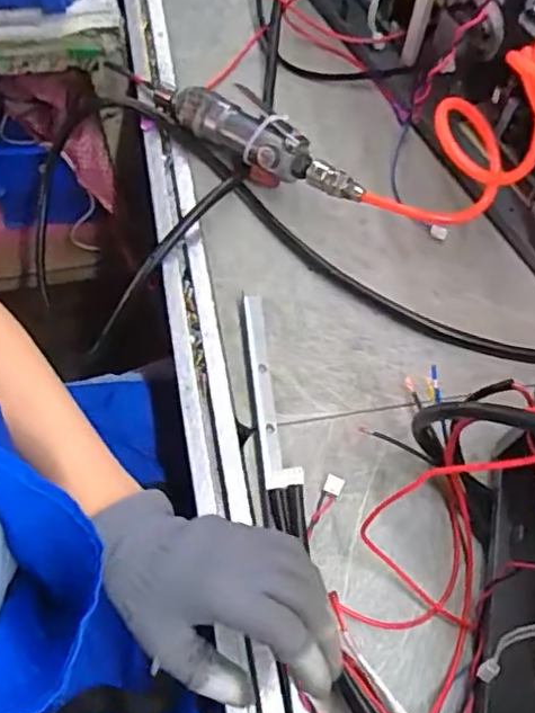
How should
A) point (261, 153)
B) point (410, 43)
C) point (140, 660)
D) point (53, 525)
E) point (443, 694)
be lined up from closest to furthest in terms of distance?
point (53, 525) → point (443, 694) → point (140, 660) → point (261, 153) → point (410, 43)

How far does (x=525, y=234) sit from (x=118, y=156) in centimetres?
46.9

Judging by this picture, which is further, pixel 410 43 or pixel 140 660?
pixel 410 43

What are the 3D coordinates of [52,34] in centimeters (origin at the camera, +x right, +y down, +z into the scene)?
(-20.9, -31.2, 65.5)

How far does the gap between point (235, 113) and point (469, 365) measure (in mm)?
308

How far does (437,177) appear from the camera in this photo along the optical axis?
65.0 cm

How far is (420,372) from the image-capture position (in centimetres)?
54.9

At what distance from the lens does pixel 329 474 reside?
0.501m

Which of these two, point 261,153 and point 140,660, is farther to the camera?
point 261,153

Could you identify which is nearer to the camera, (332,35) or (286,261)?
(286,261)

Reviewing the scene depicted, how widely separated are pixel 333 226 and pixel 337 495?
254mm

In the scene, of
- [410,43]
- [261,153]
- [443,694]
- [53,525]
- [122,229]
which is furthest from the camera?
[122,229]

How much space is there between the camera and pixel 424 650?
1.500 feet

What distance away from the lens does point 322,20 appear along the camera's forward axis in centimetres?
70.7

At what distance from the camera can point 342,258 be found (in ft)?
1.959

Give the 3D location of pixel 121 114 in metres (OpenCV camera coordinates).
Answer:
(-0.163, -0.268, 0.742)

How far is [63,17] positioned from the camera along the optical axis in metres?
0.665

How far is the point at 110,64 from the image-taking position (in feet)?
2.268

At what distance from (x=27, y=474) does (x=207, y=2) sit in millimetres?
626

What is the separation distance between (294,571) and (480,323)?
0.298m

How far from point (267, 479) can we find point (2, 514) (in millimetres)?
225

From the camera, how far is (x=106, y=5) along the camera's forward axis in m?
0.689

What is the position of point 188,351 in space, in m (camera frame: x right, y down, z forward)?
(-0.066, -0.003, 0.549)
